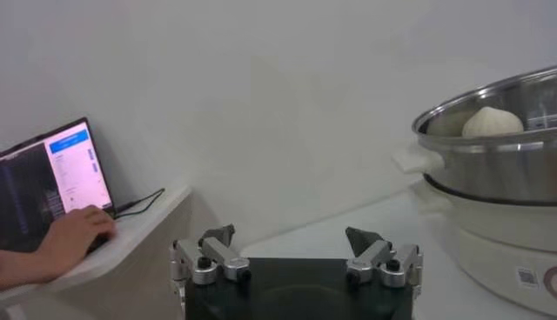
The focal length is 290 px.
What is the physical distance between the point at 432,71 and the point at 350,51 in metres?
0.190

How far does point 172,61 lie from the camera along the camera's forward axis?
667 mm

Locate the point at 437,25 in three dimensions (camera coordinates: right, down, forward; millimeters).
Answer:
(338, -291, 609)

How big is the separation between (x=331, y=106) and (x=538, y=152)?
1.456 feet

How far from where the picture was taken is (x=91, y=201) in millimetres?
702

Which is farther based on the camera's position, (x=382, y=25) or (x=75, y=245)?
(x=382, y=25)

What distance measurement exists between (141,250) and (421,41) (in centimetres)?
87.6

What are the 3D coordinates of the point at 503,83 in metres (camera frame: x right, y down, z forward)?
(0.363, -0.125, 0.460)

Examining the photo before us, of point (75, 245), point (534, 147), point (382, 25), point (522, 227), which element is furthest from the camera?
point (382, 25)

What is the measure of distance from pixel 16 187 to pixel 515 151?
0.997m

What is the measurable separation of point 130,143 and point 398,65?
0.671 meters

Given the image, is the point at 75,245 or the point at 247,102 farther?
the point at 247,102

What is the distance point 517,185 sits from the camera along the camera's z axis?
279 millimetres

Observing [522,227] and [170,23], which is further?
[170,23]

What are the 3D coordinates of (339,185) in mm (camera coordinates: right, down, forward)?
(149, 61, 713)

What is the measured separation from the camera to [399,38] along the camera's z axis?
62.1 cm

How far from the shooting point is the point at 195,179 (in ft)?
2.403

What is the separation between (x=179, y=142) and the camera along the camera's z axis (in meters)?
0.712

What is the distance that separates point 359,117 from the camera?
67.0 cm

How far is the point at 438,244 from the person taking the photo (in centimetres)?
49.7

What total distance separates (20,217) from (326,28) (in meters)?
0.879

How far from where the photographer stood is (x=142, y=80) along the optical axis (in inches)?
26.86

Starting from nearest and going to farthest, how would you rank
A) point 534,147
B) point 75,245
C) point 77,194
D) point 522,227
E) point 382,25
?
point 534,147 → point 522,227 → point 75,245 → point 382,25 → point 77,194
